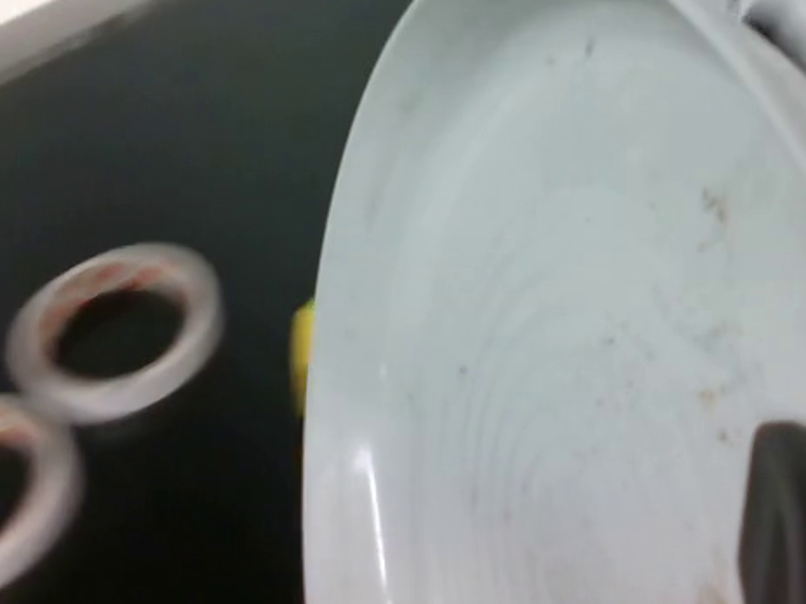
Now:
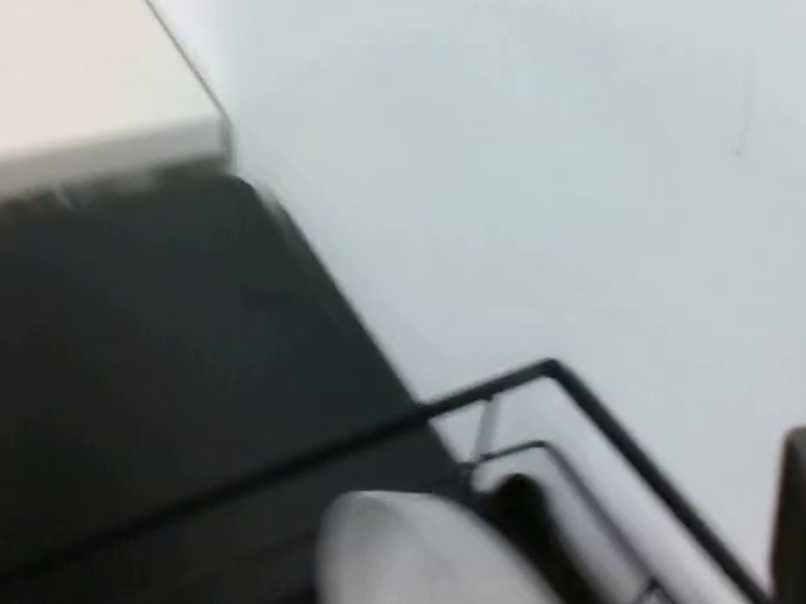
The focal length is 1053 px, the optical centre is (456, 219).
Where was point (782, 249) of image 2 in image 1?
out of view
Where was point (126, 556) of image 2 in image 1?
hidden
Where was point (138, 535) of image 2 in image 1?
hidden
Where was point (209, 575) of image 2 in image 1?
hidden
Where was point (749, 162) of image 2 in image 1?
out of view
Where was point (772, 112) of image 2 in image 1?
out of view
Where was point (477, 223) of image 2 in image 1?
out of view
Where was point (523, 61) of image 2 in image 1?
out of view
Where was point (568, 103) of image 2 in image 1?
out of view
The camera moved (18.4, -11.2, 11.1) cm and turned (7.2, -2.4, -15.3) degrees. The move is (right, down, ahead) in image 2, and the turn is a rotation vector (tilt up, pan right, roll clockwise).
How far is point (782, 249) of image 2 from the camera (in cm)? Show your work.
In image 1: out of view, so can't triangulate
Depth ≈ 35.8 cm
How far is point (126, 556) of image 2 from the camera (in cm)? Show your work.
In image 1: hidden, so can't triangulate
Depth ≈ 51.6 cm
